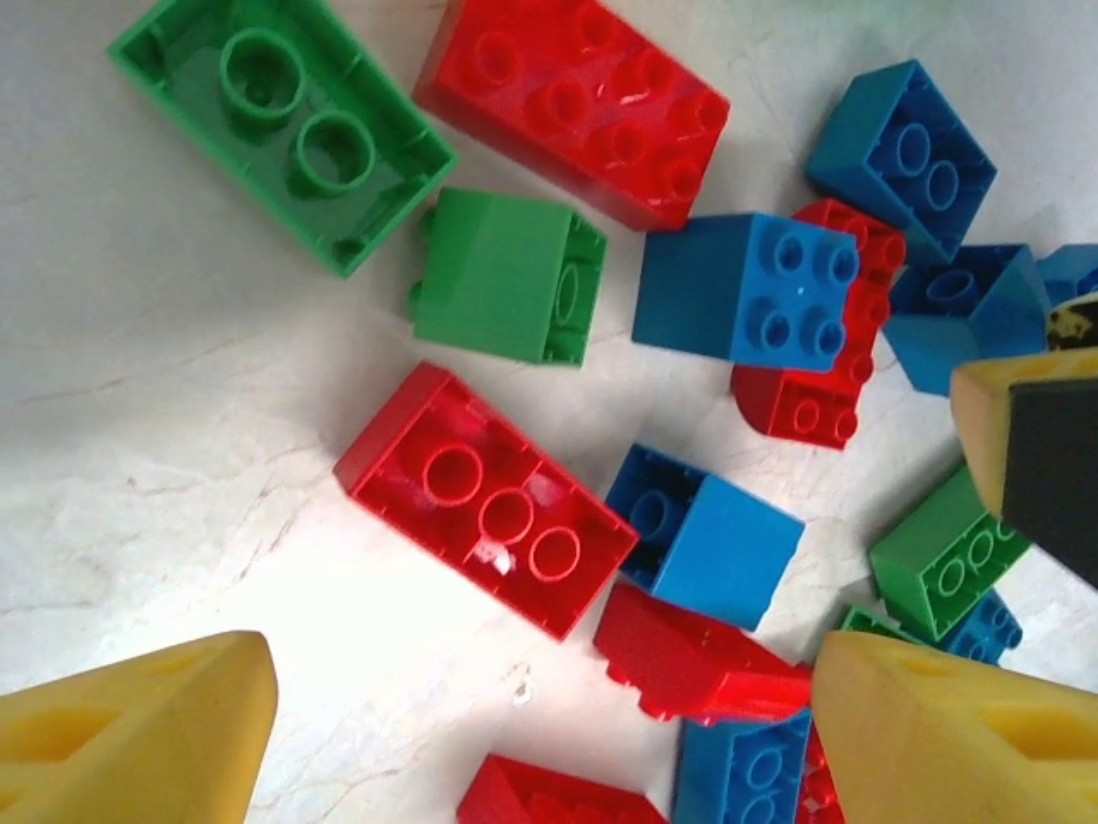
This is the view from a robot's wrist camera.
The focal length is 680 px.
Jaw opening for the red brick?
3.1 cm.
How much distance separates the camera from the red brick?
14.3 cm.
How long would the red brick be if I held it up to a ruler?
6.5 cm.
